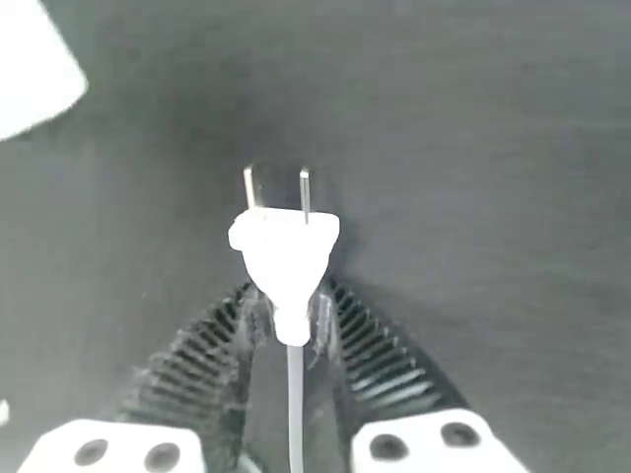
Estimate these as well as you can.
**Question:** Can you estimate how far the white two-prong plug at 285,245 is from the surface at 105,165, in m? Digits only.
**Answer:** 0.058

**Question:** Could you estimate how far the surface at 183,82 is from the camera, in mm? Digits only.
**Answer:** 106

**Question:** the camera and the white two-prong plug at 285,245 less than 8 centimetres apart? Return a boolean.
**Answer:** false

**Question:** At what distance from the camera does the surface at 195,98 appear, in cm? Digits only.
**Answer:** 10.8

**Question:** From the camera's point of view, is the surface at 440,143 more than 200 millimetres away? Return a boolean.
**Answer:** false

